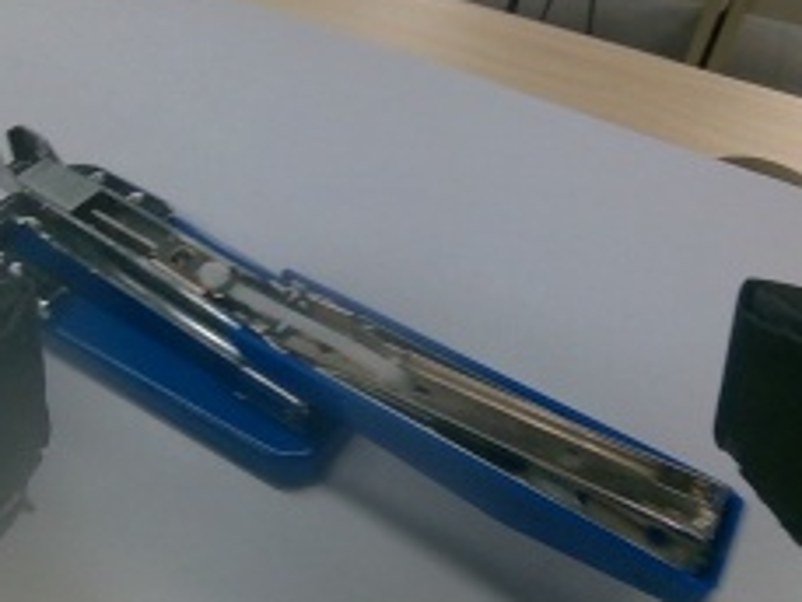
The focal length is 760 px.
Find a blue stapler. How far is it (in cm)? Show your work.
Position in the image: (264, 362)
Opposite edges: (288, 484), (376, 312)
Span in pixels = sqrt((376 - 288)^2 + (484 - 312)^2) = 193 px
True span ≈ 4.6 cm
Depth = focal length * true span / span in pixels = 760 * 4.6 / 193 = 18.1 cm
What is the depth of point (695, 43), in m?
1.31
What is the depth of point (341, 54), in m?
0.33
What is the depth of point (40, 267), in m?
0.22
